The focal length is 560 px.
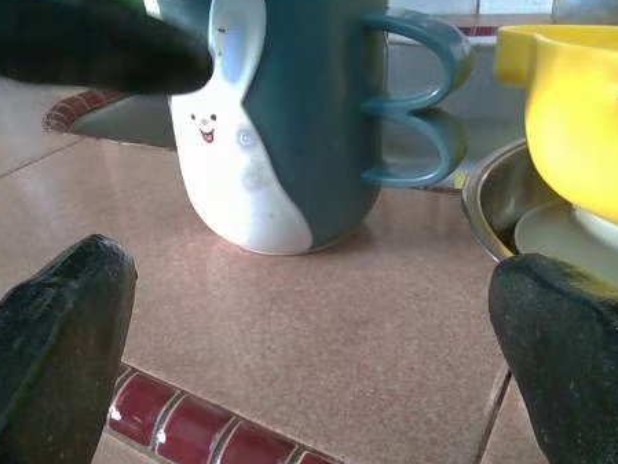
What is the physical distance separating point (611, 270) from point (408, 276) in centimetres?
6.3

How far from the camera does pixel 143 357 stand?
6.70 inches

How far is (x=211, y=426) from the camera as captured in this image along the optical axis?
14.7 centimetres

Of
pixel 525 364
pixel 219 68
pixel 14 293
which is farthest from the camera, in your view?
pixel 219 68

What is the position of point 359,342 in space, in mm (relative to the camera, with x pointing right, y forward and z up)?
(15, 169, -33)

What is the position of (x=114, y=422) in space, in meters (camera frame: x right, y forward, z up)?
(-0.056, 0.155, -0.055)

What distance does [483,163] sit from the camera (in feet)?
0.67

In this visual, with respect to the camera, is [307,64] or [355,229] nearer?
[307,64]

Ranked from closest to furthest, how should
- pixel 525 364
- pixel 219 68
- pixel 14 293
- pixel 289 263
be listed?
pixel 14 293 → pixel 525 364 → pixel 219 68 → pixel 289 263

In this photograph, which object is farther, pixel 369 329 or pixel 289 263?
pixel 289 263

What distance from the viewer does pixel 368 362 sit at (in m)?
0.16

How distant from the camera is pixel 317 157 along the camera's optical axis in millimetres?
180

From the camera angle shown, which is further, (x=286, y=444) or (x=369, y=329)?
(x=369, y=329)

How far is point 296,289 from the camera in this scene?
194 mm

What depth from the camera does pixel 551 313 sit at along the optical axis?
83 millimetres

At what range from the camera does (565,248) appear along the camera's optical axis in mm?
167

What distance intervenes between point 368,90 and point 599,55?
6.6cm

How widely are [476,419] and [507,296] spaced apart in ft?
0.19

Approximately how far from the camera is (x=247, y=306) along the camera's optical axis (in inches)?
7.38

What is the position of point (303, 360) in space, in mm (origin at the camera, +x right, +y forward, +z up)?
(-2, 163, -38)

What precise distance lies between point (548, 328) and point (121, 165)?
0.903 feet

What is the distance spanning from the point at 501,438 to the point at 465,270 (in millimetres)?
71

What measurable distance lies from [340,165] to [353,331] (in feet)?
0.18
